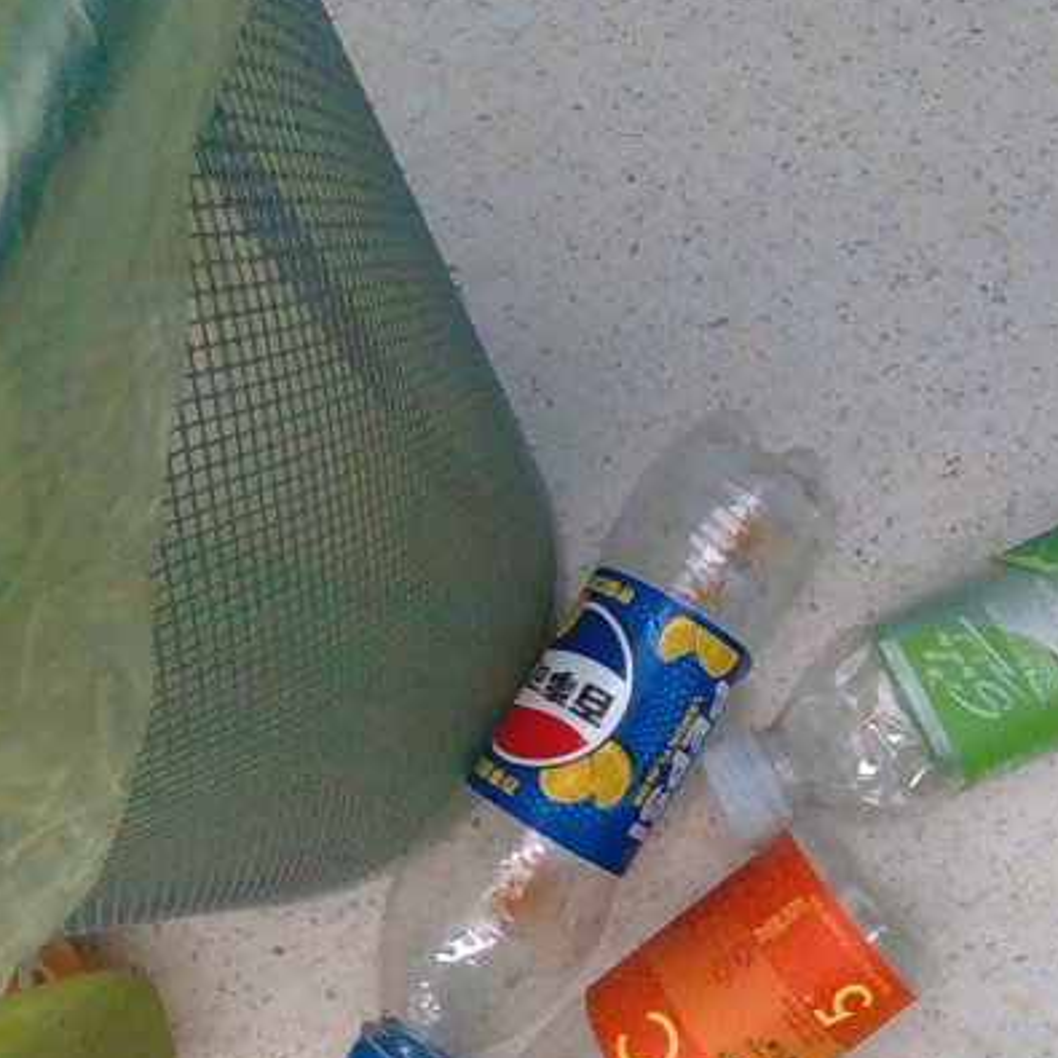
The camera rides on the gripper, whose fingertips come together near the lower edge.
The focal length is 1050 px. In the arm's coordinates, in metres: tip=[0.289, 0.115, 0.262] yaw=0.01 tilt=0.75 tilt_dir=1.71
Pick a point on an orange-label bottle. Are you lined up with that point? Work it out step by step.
Orange-label bottle: pixel (762, 984)
Going straight down, the gripper lands at: (772, 965)
Gap right in the picture ≈ -0.003 m
Gap up in the picture ≈ -0.005 m
Picture right, in the arm's axes = (cos(yaw), sin(yaw)) = (cos(0.01), sin(0.01)) = (1.000, 0.010)
Picture up, in the arm's axes = (-sin(yaw), cos(yaw)) = (-0.010, 1.000)
Move = gap right × picture right + gap up × picture up = -0.003 × (1.000, 0.010) + (-0.005) × (-0.010, 1.000) = (-0.003, -0.005) m
Goal = tip + move = (0.289, 0.115) + (-0.003, -0.005) = (0.286, 0.110) m
Distance to move = √((-0.003)² + (-0.005)²) = 0.006 m
Lined up (within 0.02 m)? 0.006 < 0.02, so yes
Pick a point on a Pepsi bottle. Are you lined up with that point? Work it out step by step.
Pepsi bottle: pixel (499, 903)
Going straight down, the gripper lands at: (772, 965)
Gap right in the picture ≈ -0.076 m
Gap up in the picture ≈ 0.016 m
Picture right, in the arm's axes = (cos(yaw), sin(yaw)) = (cos(0.01), sin(0.01)) = (1.000, 0.010)
Picture up, in the arm's axes = (-sin(yaw), cos(yaw)) = (-0.010, 1.000)
Move = gap right × picture right + gap up × picture up = -0.076 × (1.000, 0.010) + 0.016 × (-0.010, 1.000) = (-0.076, 0.015) m
Goal = tip + move = (0.289, 0.115) + (-0.076, 0.015) = (0.213, 0.130) m
Distance to move = √((-0.076)² + 0.015²) = 0.077 m
Lined up (within 0.02 m)? 0.077 ≥ 0.02, so no
